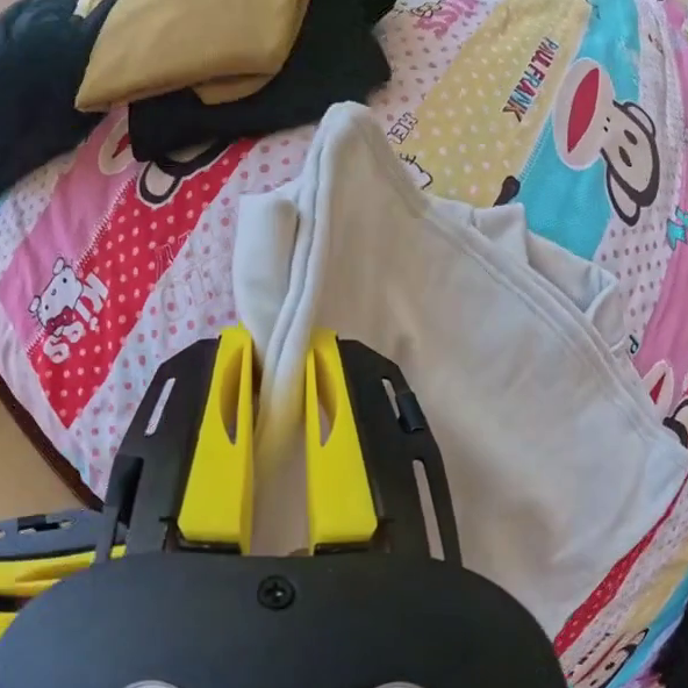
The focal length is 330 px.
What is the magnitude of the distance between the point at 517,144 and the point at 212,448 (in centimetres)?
32.1

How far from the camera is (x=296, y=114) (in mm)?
227

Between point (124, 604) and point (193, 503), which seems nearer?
point (124, 604)

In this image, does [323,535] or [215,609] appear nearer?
[215,609]

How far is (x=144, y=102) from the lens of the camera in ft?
0.679

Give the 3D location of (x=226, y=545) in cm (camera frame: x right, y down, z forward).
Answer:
(-2.2, 4.1, 5.6)

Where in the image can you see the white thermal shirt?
(463, 330)

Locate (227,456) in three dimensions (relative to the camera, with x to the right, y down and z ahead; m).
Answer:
(-0.026, 0.026, 0.069)

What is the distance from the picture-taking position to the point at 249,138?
24.0 centimetres

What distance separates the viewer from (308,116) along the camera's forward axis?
0.228 m

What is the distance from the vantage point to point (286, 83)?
0.217 metres

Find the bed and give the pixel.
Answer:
(184, 238)

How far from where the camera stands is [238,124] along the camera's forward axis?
227mm

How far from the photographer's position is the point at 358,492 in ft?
0.226

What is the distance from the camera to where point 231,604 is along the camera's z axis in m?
0.040

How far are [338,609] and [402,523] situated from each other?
0.025 metres

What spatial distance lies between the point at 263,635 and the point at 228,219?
0.278 metres

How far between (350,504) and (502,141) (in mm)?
307
